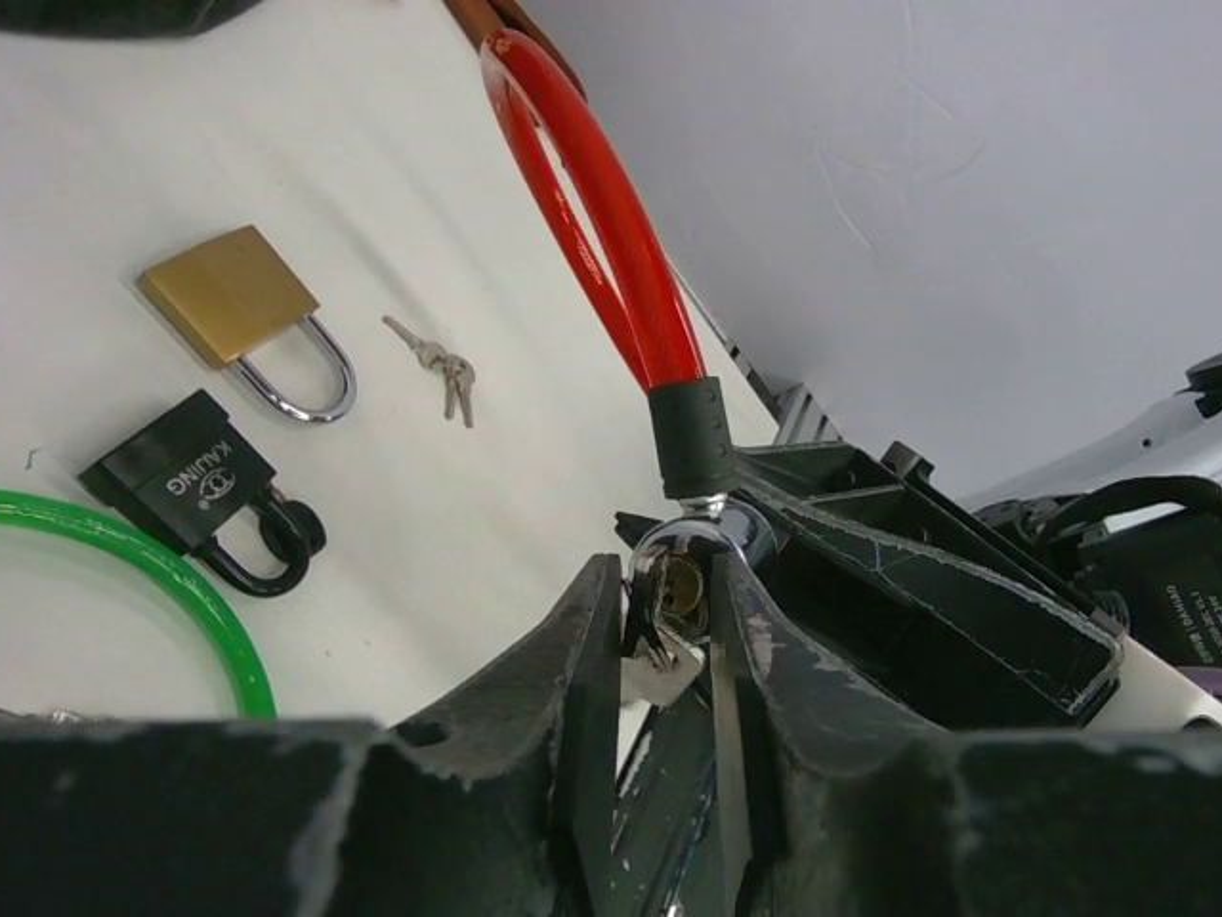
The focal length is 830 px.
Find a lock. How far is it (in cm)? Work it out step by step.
Location: (184, 472)
Edge pixels: (137, 431), (292, 587)
Size in the image = √((292 - 137)² + (587 - 431)²) = 220 px
True size ≈ 8.9 cm
Distance from the camera = focal length × true size / size in the image = 830 × 8.9 / 220 = 33.6 cm
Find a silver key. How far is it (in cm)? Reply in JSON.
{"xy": [459, 371], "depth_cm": 49.3}
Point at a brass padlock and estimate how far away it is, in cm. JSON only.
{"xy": [228, 295], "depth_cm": 38.2}
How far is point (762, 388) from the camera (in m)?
0.853
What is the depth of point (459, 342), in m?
0.505
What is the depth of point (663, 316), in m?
0.175
